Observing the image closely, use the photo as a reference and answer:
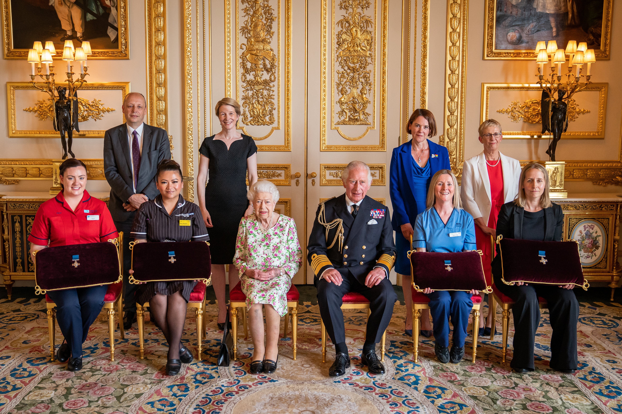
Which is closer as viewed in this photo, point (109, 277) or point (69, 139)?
point (109, 277)

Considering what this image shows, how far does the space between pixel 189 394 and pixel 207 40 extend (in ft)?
10.9

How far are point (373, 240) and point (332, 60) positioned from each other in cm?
230

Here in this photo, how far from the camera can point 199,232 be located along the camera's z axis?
10.1 feet

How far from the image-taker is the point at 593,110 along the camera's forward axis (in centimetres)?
468

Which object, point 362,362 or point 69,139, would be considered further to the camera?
point 69,139

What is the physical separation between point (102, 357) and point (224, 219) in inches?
47.0

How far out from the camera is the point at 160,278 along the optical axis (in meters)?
2.84

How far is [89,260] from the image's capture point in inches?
113

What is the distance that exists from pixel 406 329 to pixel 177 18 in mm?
3529

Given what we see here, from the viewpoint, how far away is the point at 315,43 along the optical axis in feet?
15.2

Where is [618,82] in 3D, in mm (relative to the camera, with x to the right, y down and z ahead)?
(3011, -1218, 4648)

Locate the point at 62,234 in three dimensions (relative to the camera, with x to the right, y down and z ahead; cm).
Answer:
(-158, 17, 301)

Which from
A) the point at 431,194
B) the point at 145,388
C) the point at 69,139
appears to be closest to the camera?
the point at 145,388

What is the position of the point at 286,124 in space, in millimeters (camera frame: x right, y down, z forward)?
(-240, -814, 4699)

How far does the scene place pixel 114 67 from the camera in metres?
4.59

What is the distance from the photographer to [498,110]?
4.66 m

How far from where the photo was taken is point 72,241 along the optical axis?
303cm

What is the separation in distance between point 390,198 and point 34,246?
8.00 ft

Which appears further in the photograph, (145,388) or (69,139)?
(69,139)

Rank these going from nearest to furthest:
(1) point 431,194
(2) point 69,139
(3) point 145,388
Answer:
1. (3) point 145,388
2. (1) point 431,194
3. (2) point 69,139

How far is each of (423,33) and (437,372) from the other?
3.21 meters

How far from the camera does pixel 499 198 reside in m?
3.44
